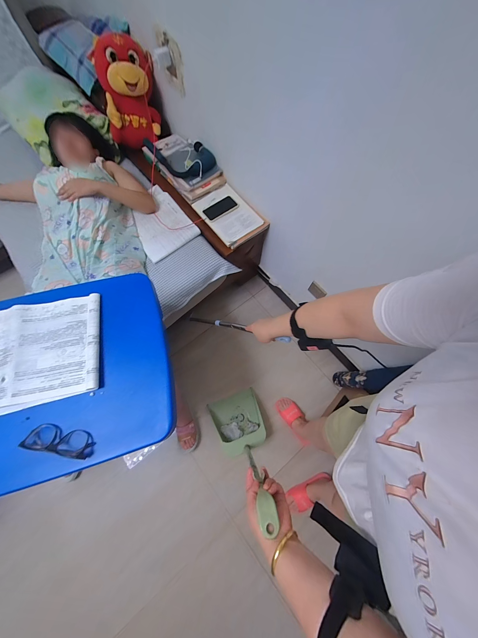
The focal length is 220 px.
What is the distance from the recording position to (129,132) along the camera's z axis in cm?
123.9

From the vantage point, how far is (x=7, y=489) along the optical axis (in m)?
0.476

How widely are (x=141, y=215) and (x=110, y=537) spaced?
1506 mm

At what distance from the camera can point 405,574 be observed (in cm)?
20.2

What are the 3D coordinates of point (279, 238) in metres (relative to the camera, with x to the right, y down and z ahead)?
(0.194, -0.383, 1.066)

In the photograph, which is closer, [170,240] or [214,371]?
[170,240]

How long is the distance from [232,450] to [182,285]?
31.11 inches

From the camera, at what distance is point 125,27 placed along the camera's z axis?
121.0cm

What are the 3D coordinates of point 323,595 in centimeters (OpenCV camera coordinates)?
(10.9, 35.5, 28.7)

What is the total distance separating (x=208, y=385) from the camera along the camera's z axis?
1229mm

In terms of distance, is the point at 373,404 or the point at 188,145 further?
the point at 188,145

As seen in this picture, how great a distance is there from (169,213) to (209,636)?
77.28 inches

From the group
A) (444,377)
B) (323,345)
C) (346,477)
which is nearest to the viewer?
(444,377)

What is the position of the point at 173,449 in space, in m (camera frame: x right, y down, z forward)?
(-0.314, 0.627, 1.070)

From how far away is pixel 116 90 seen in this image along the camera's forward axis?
114.3 cm

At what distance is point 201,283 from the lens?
102.7 cm

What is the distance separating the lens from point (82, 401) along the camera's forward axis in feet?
1.797

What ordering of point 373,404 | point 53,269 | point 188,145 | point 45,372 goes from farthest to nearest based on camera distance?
point 188,145 → point 53,269 → point 45,372 → point 373,404

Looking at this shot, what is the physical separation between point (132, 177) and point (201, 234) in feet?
1.722

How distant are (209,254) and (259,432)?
2.889ft

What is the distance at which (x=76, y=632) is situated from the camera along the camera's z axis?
86.5 cm

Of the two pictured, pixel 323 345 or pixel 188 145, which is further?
pixel 188 145

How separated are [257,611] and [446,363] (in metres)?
1.599
